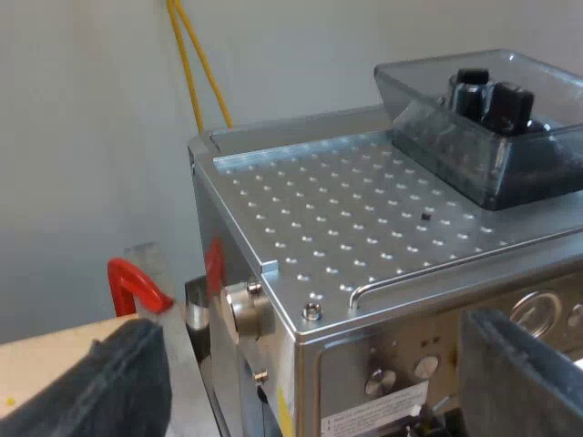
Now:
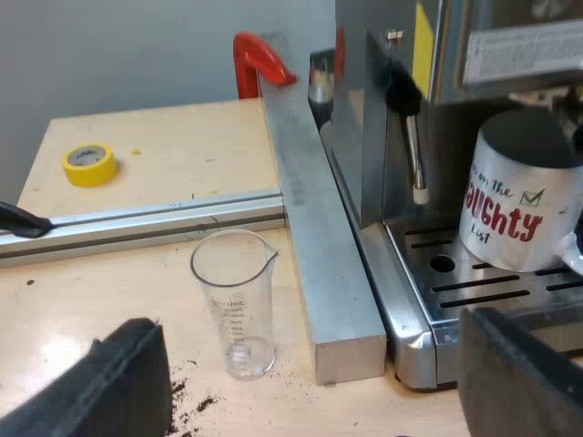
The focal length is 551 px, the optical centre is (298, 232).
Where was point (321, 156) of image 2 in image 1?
[203, 398]
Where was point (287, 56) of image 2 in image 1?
[162, 274]
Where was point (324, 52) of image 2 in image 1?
[197, 280]
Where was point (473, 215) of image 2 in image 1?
out of view
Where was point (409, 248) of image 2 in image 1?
out of view
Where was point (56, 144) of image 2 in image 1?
out of view
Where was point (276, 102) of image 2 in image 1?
hidden
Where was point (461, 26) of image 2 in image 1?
[313, 418]
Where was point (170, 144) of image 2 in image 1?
[45, 381]
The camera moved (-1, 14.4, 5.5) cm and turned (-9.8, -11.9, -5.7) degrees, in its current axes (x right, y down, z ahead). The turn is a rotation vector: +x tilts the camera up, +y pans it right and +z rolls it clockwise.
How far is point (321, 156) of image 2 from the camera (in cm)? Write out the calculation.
Same point in image 1: (203, 398)
Lens distortion: small
With the camera's turn undone = (203, 398) rotated by (9.8, 11.9, 5.7) degrees = (309, 293)
Shift in y = 293 − 156 = 137 px
Pixels from centre = 293 − 232 = 61 px
Depth = (focal length × move down − pixels from centre × move ahead) ÷ shift = (551 × 14.4 − 61 × 5.5) ÷ 137 = (7934.4 − 335.5) ÷ 137 = 7598.9 ÷ 137 = 55.5 cm
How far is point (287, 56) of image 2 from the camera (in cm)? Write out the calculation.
Same point in image 1: (162, 274)
Lens distortion: small
With the camera's turn undone = (162, 274) rotated by (9.8, 11.9, 5.7) degrees = (280, 172)
Shift in y = 172 − 56 = 116 px
Pixels from centre = 172 − 232 = -60 px
Depth = (focal length × move down − pixels from centre × move ahead) ÷ shift = (551 × 14.4 − (-60) × 5.5) ÷ 116 = (7934.4 − (-330)) ÷ 116 = 8264.4 ÷ 116 = 71.2 cm
